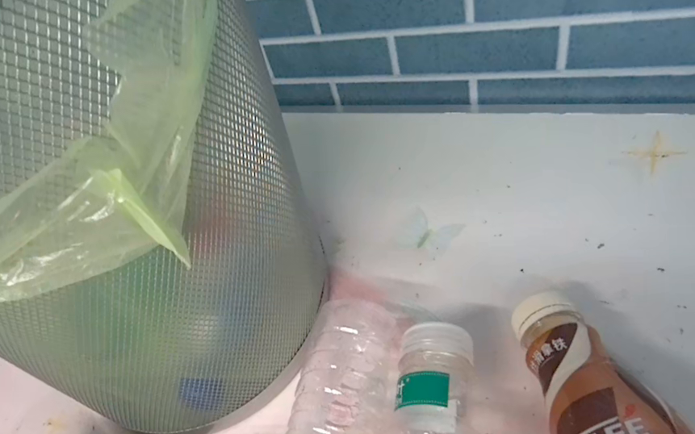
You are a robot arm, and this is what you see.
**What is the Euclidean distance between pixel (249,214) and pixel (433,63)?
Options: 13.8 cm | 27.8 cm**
27.8 cm

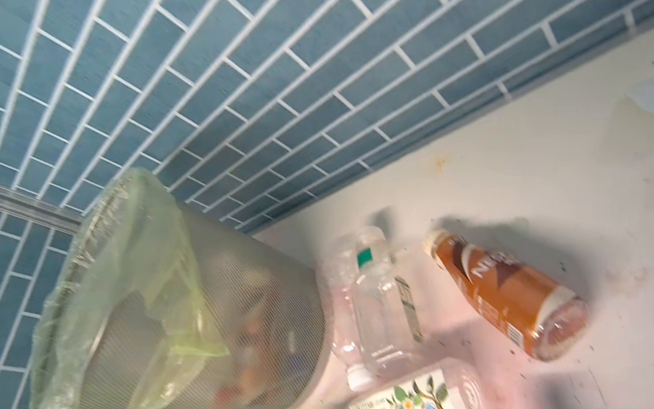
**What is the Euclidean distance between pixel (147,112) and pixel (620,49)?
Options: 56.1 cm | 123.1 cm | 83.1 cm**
56.1 cm

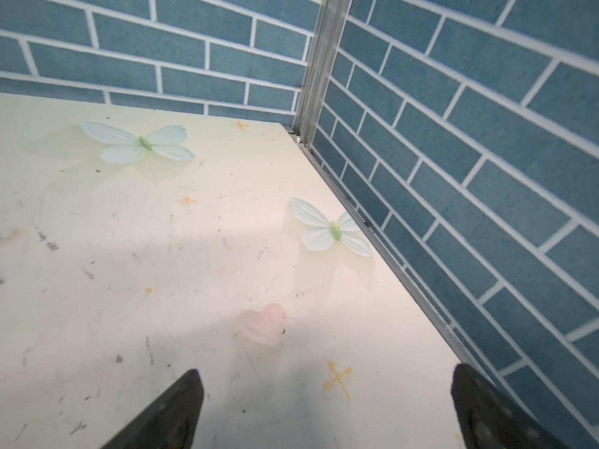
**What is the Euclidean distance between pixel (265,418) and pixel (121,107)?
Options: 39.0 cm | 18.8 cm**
39.0 cm

